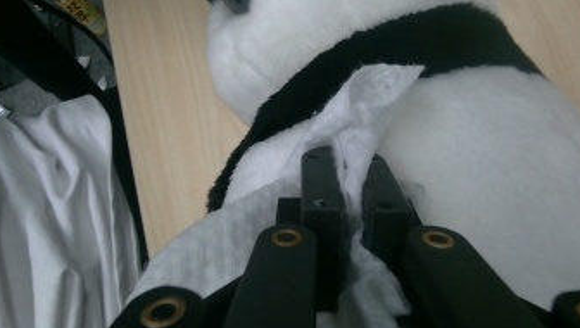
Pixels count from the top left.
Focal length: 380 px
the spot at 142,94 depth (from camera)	263 mm
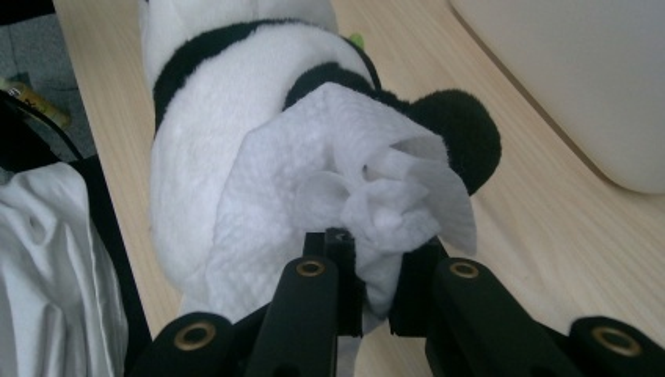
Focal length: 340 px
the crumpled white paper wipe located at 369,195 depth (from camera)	80 mm
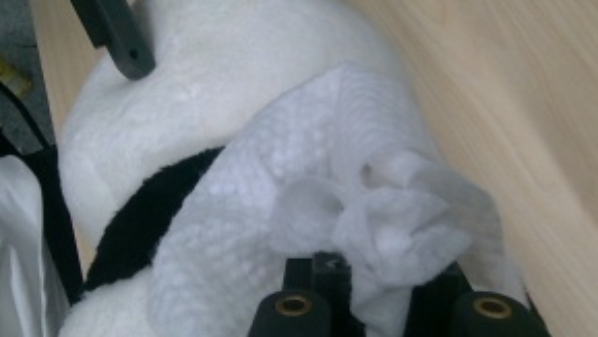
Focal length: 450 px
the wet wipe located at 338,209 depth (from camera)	89 mm
